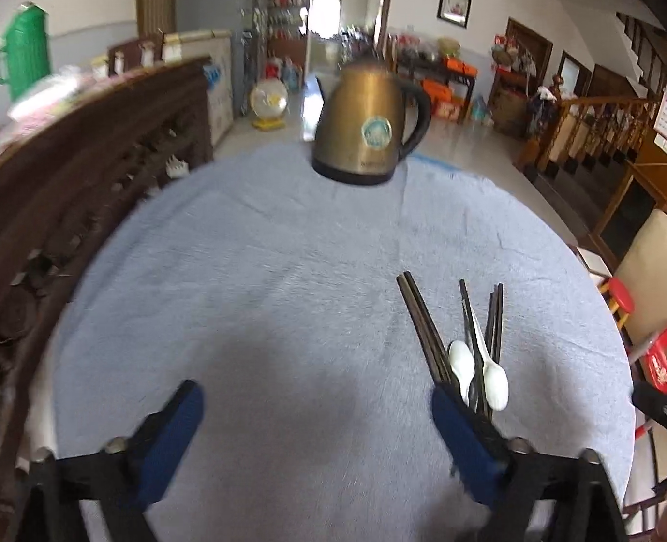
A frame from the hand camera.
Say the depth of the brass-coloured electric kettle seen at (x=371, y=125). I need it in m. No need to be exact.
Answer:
Depth: 0.44 m.
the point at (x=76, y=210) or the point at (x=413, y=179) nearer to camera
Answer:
Looks like the point at (x=76, y=210).
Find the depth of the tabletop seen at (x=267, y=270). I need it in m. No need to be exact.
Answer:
Around 0.35 m.
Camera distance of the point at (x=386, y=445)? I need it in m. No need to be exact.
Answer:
About 0.23 m.
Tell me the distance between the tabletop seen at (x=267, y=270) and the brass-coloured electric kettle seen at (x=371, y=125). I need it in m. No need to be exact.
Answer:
Somewhere around 0.29 m.
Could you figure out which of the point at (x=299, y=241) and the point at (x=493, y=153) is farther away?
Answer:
The point at (x=493, y=153), I'd say.
